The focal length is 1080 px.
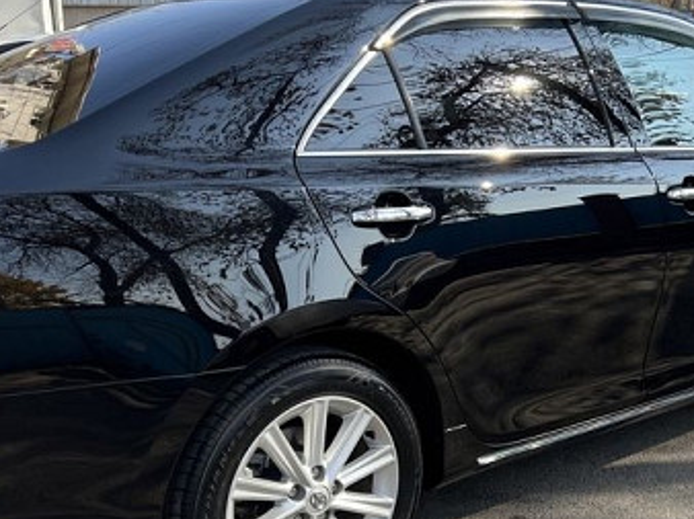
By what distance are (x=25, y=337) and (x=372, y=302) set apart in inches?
34.8

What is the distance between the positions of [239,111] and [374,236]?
47 centimetres

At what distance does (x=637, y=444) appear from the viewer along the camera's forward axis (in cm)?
414

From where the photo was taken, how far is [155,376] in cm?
249

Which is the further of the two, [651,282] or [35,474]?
[651,282]

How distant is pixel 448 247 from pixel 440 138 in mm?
327

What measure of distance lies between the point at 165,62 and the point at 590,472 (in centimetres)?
213

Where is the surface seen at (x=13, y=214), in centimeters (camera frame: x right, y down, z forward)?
(-72, -10, 239)

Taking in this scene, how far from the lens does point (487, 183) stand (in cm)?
311

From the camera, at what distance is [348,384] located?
2794mm

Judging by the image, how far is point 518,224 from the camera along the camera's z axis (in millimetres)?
3149

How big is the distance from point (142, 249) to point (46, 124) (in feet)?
1.36

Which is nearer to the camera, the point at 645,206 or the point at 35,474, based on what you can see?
the point at 35,474

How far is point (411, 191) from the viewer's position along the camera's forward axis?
2.94 metres

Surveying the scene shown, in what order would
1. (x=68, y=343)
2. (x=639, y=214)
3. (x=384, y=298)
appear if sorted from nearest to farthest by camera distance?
(x=68, y=343)
(x=384, y=298)
(x=639, y=214)

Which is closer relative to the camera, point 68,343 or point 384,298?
point 68,343

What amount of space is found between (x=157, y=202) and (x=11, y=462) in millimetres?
670

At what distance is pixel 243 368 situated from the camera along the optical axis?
2614 millimetres

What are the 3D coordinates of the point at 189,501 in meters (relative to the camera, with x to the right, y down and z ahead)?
(-0.37, 0.58, 2.57)

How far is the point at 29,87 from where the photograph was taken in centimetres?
297

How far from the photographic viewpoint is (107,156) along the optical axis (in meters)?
2.56

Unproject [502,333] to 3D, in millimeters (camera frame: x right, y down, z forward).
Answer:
(454, 217, 3152)

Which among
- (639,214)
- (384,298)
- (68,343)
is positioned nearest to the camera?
(68,343)
